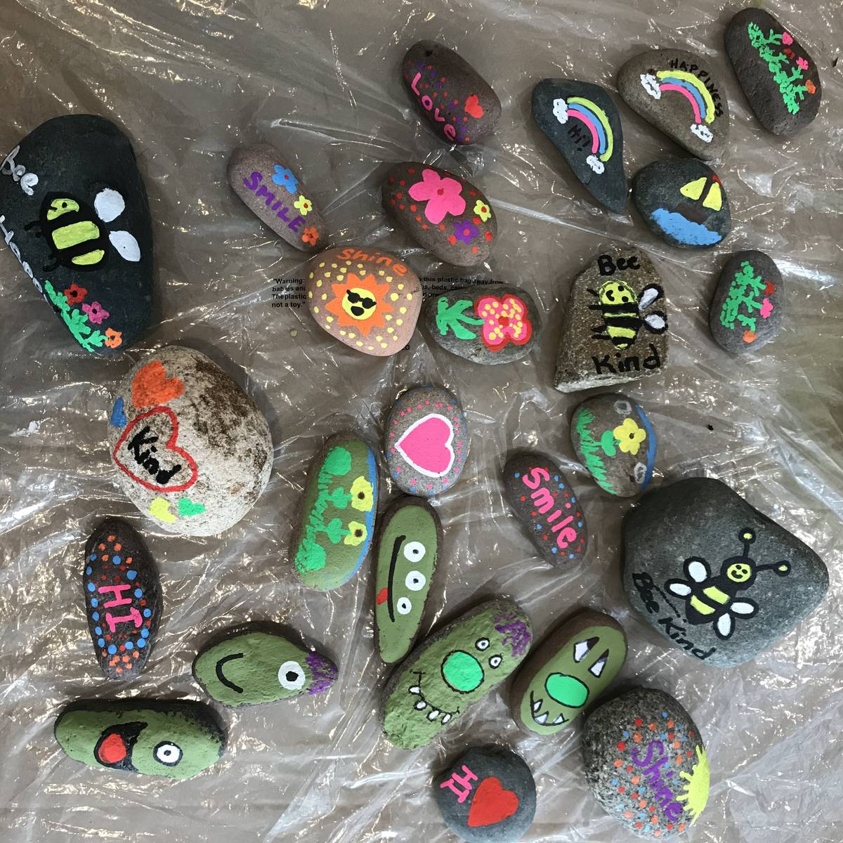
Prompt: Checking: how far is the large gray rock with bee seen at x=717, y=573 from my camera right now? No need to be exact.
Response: 50 cm

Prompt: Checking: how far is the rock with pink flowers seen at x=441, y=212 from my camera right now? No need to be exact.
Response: 50 cm

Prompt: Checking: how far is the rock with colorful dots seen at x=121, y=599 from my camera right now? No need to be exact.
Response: 49 cm

